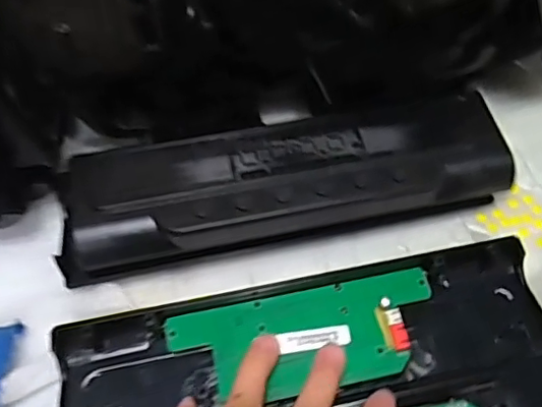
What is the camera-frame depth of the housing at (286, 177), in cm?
34.1
